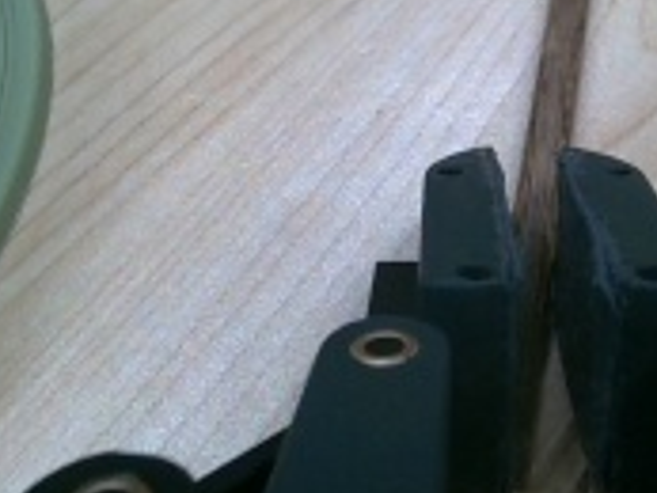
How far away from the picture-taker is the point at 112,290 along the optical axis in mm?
122

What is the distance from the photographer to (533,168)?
107 mm

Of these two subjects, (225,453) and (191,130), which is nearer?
(225,453)

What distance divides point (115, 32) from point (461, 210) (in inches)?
3.33

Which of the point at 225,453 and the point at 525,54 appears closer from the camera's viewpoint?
the point at 225,453

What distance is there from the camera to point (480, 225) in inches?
3.26

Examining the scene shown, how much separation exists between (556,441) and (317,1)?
8.6 centimetres

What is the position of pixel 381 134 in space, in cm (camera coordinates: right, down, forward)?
(0.9, -1.7, 12.7)

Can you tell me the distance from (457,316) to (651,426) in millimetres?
21

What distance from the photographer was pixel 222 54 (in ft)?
0.457

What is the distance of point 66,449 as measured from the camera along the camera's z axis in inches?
4.44

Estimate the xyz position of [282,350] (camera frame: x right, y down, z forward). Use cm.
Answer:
(-0.6, 1.4, 11.4)

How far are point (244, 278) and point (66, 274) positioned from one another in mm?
26

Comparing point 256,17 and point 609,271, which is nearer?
point 609,271

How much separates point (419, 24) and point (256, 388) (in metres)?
0.065

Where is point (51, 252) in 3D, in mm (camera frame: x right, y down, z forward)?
(-40, 0, 127)

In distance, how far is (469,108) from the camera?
0.127 m

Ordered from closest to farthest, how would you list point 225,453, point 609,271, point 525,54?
1. point 609,271
2. point 225,453
3. point 525,54

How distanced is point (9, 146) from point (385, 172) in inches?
2.27

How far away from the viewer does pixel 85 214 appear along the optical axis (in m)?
0.129

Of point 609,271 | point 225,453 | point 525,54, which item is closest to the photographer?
point 609,271

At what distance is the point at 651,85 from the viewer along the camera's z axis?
123mm

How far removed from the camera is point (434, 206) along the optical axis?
3.45 inches
